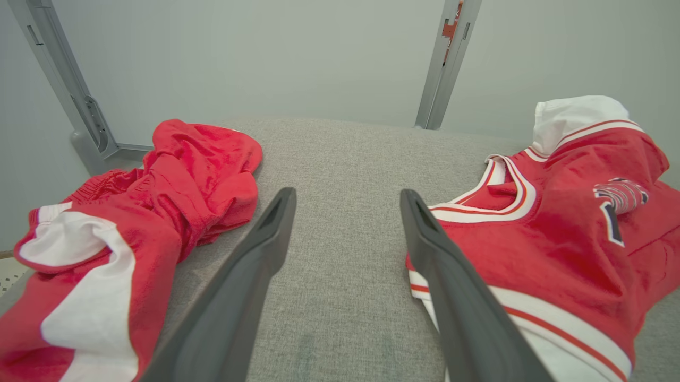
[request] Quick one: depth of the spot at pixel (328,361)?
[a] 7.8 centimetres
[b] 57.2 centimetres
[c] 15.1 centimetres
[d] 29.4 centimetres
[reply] [c] 15.1 centimetres
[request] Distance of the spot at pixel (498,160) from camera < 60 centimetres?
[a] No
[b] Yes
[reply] [b] Yes
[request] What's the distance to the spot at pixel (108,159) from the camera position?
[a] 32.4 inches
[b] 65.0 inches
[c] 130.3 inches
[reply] [a] 32.4 inches
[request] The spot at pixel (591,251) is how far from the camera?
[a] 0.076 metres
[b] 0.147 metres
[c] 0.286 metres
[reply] [b] 0.147 metres
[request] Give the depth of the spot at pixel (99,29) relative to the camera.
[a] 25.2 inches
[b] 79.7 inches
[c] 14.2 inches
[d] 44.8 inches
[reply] [a] 25.2 inches
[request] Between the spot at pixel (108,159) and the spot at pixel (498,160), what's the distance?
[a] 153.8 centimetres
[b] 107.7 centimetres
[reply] [b] 107.7 centimetres
